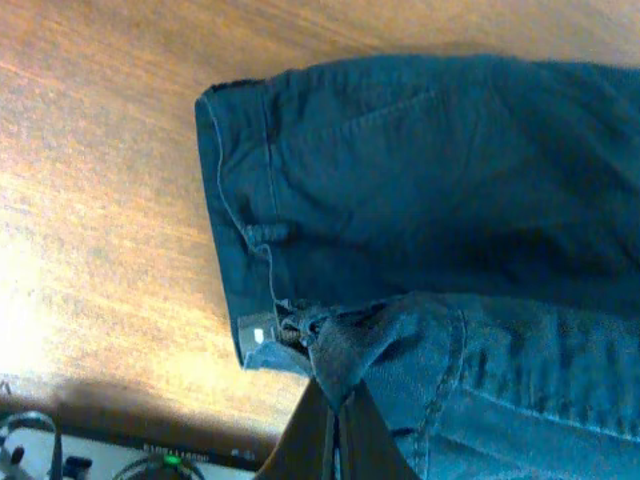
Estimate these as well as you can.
| viewer distance to the spot at pixel (564, 403) | 22.1 centimeters |
| d(the spot at pixel (564, 403), the spot at pixel (631, 240)) | 24.1 centimeters |
| larger camera distance the spot at pixel (631, 240) or the spot at pixel (228, 232) | the spot at pixel (631, 240) |
| range the spot at pixel (126, 150) to the spot at pixel (228, 232) | 9.4 centimeters |
| the spot at pixel (126, 150) z-depth | 31.7 centimeters |
| distance camera to the spot at pixel (88, 164) | 31.2 centimeters |
| spatial distance the spot at pixel (155, 316) to the spot at pixel (30, 62) | 19.5 centimeters |
